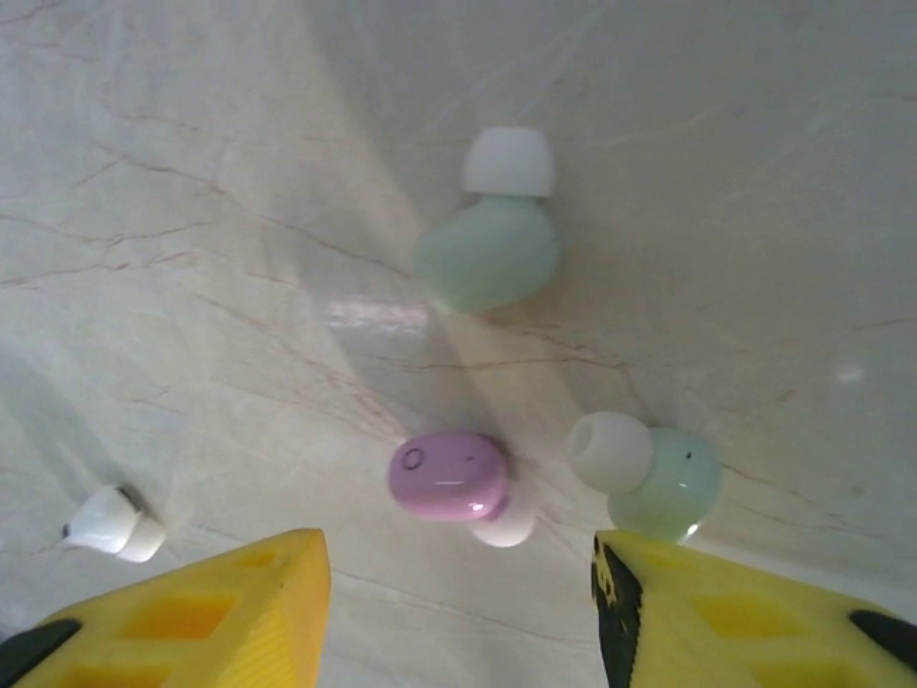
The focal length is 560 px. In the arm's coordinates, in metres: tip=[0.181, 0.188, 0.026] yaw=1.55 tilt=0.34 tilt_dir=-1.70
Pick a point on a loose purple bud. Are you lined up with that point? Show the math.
Loose purple bud: pixel (447, 478)
Going straight down, the gripper lands at: (477, 522)
Offset right in the picture ≈ -0.005 m
Offset up in the picture ≈ 0.009 m
Picture right, in the arm's axes = (cos(yaw), sin(yaw)) = (cos(1.55), sin(1.55)) = (0.021, 1.000)
Picture up, in the arm's axes = (-sin(yaw), cos(yaw)) = (-1.000, 0.021)
Move = offset right × picture right + offset up × picture up = -0.005 × (0.021, 1.000) + 0.009 × (-1.000, 0.021) = (-0.009, -0.005) m
Target = tip + move = (0.181, 0.188) + (-0.009, -0.005) = (0.172, 0.183) m
Length of the move = √((-0.009)² + (-0.005)²) = 0.010 m
Lined up (within 0.02 m)? 0.010 < 0.02, so yes
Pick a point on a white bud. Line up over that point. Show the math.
White bud: pixel (116, 523)
Going straight down, the gripper lands at: (477, 522)
Offset right in the picture ≈ -0.098 m
Offset up in the picture ≈ -0.030 m
Picture right, in the arm's axes = (cos(yaw), sin(yaw)) = (cos(1.55), sin(1.55)) = (0.021, 1.000)
Picture up, in the arm's axes = (-sin(yaw), cos(yaw)) = (-1.000, 0.021)
Move = offset right × picture right + offset up × picture up = -0.098 × (0.021, 1.000) + (-0.030) × (-1.000, 0.021) = (0.028, -0.099) m
Target = tip + move = (0.181, 0.188) + (0.028, -0.099) = (0.209, 0.089) m
Length of the move = √(0.028² + (-0.099)²) = 0.103 m
Lined up before the move (within 0.02 m)? 0.103 ≥ 0.02, so no
